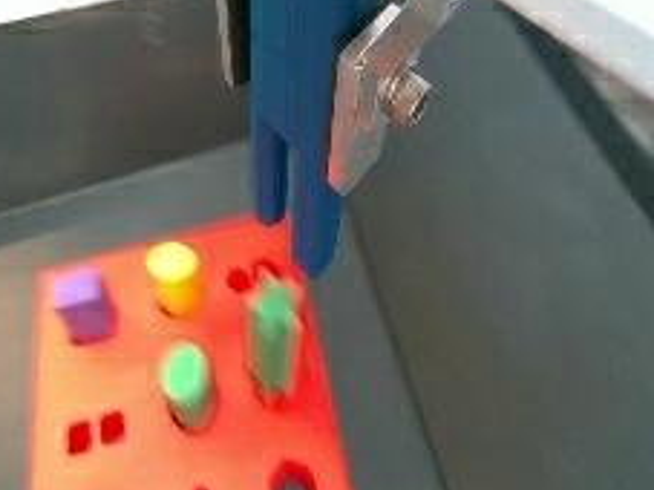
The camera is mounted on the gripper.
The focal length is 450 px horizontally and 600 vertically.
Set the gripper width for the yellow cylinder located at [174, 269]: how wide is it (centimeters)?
About 3.4 cm, judging by the image.
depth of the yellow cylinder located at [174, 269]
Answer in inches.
Looks like 13.9 in.
